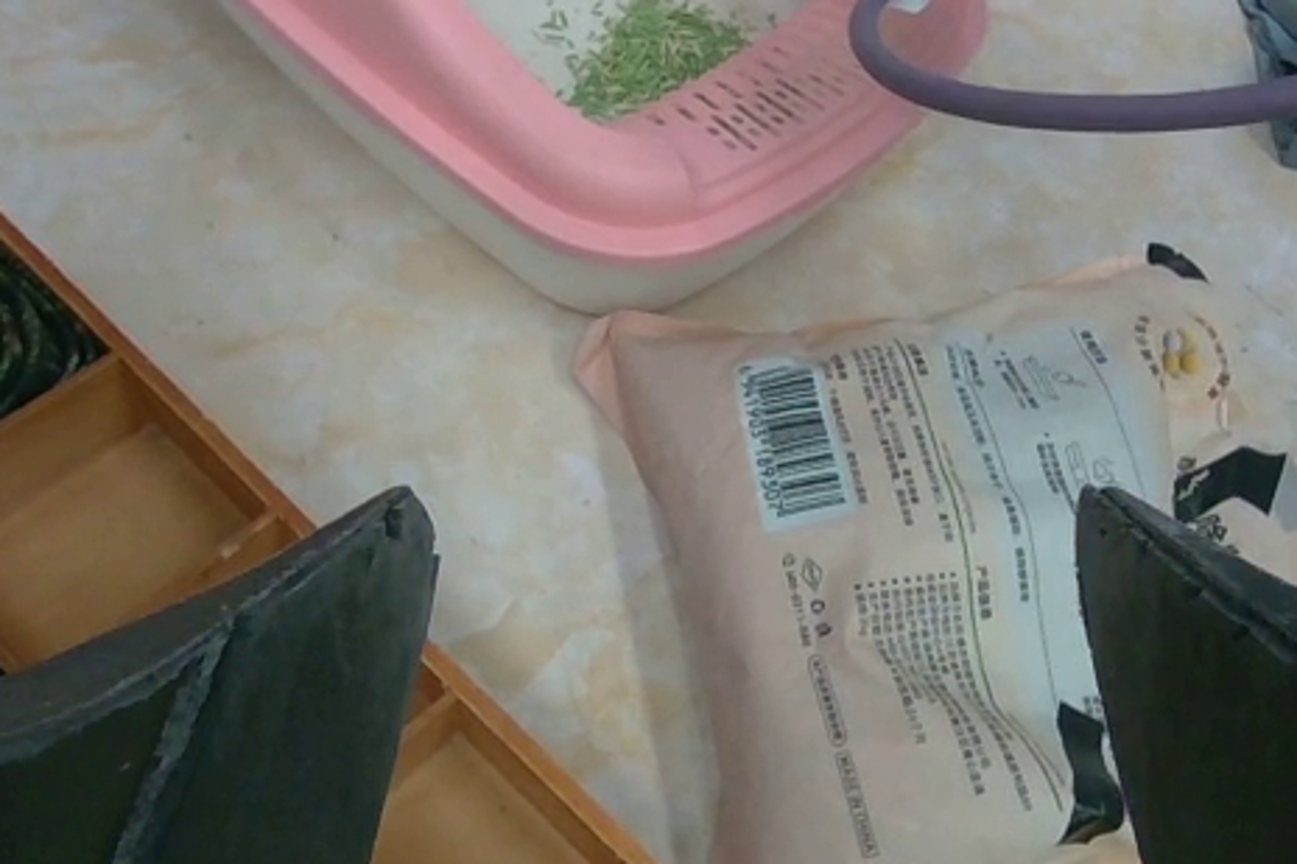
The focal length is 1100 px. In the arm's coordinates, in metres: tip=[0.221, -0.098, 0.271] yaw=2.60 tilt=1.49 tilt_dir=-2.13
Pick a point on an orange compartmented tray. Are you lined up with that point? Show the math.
Orange compartmented tray: at (68, 515)
Where the gripper would land if lowered vertically: (634, 856)
Error right in the image ≈ -0.205 m
Error up in the image ≈ 0.109 m
Image right, in the arm's axes = (cos(yaw), sin(yaw)) = (cos(2.60), sin(2.60)) = (-0.857, 0.516)
Image up, in the arm's axes = (-sin(yaw), cos(yaw)) = (-0.516, -0.857)
Move = error right · image right + error up · image up = -0.205 · (-0.857, 0.516) + 0.109 · (-0.516, -0.857) = (0.119, -0.199) m
Goal = tip + move = (0.221, -0.098) + (0.119, -0.199) = (0.340, -0.297) m
Distance to move = √(0.119² + (-0.199)²) = 0.232 m
Lined up (within 0.02 m)? 0.232 ≥ 0.02, so no
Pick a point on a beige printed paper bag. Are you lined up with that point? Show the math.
Beige printed paper bag: at (960, 546)
Where the gripper would land if lowered vertically: (634, 856)
Error right in the image ≈ 0.101 m
Error up in the image ≈ 0.097 m
Image right, in the arm's axes = (cos(yaw), sin(yaw)) = (cos(2.60), sin(2.60)) = (-0.857, 0.516)
Image up, in the arm's axes = (-sin(yaw), cos(yaw)) = (-0.516, -0.857)
Move = error right · image right + error up · image up = 0.101 · (-0.857, 0.516) + 0.097 · (-0.516, -0.857) = (-0.137, -0.031) m
Goal = tip + move = (0.221, -0.098) + (-0.137, -0.031) = (0.084, -0.129) m
Distance to move = √((-0.137)² + (-0.031)²) = 0.140 m
Lined up (within 0.02 m)? 0.140 ≥ 0.02, so no
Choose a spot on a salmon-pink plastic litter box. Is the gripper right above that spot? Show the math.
Salmon-pink plastic litter box: at (348, 15)
Where the gripper would land if lowered vertically: (634, 856)
Error right in the image ≈ -0.132 m
Error up in the image ≈ 0.276 m
Image right, in the arm's axes = (cos(yaw), sin(yaw)) = (cos(2.60), sin(2.60)) = (-0.857, 0.516)
Image up, in the arm's axes = (-sin(yaw), cos(yaw)) = (-0.516, -0.857)
Move = error right · image right + error up · image up = -0.132 · (-0.857, 0.516) + 0.276 · (-0.516, -0.857) = (-0.029, -0.305) m
Goal = tip + move = (0.221, -0.098) + (-0.029, -0.305) = (0.192, -0.403) m
Distance to move = √((-0.029)² + (-0.305)²) = 0.306 m
Lined up (within 0.02 m)? 0.306 ≥ 0.02, so no
